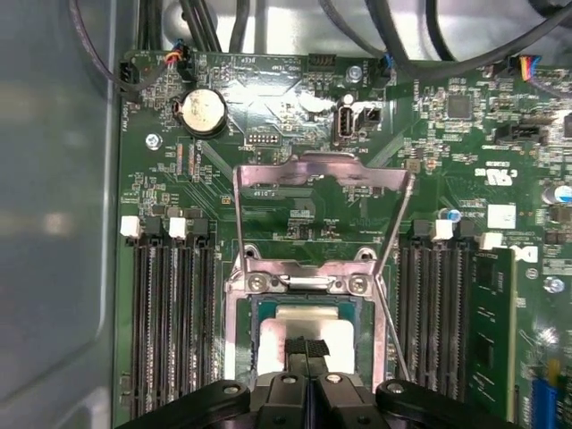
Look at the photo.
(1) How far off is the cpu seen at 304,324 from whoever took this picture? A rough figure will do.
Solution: approx. 0.16 meters
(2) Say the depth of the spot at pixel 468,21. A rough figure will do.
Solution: approx. 0.19 meters
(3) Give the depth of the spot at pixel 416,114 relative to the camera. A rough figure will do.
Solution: approx. 0.17 meters
